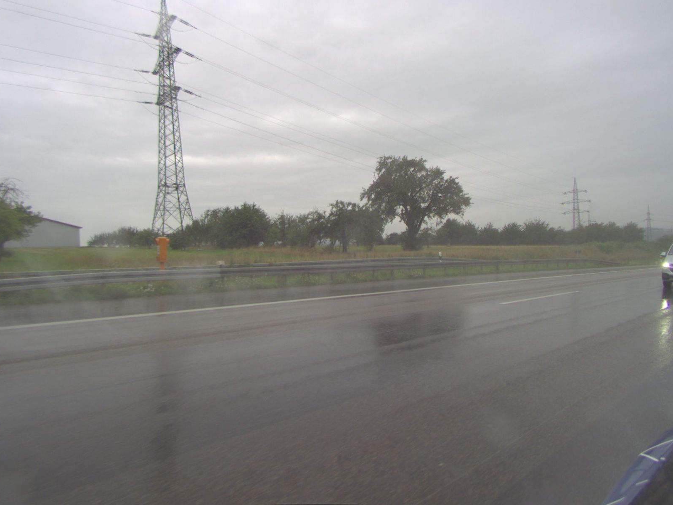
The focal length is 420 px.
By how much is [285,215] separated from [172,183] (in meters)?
20.2

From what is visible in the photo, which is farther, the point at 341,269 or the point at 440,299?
the point at 341,269

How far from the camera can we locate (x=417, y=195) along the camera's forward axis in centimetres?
5765

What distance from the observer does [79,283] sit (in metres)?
11.6

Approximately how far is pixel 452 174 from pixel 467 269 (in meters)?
37.4

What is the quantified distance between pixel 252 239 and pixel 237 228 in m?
3.36

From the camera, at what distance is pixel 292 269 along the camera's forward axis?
55.4 ft

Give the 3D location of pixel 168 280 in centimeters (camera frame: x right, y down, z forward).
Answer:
(-634, 103, 1549)

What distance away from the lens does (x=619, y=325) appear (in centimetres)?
818

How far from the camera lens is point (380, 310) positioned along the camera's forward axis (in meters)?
9.59

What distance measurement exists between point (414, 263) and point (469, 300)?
10.3 meters

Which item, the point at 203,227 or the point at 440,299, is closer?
the point at 440,299

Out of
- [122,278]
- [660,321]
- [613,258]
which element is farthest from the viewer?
[613,258]

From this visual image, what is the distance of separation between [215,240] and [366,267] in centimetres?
5177

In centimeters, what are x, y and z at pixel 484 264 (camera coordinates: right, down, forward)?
(1064, 87, 3052)

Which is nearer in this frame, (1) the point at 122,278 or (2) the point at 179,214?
(1) the point at 122,278

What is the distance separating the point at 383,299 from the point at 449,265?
13237 mm

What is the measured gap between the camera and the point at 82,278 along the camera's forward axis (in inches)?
463

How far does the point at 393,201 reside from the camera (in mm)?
56006

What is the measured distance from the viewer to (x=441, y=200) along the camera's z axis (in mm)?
56760

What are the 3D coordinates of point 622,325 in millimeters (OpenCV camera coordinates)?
(5424, 1341, 8177)

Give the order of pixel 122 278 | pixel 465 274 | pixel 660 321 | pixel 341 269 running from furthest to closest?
pixel 465 274
pixel 341 269
pixel 122 278
pixel 660 321

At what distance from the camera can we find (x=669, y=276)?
1729 centimetres
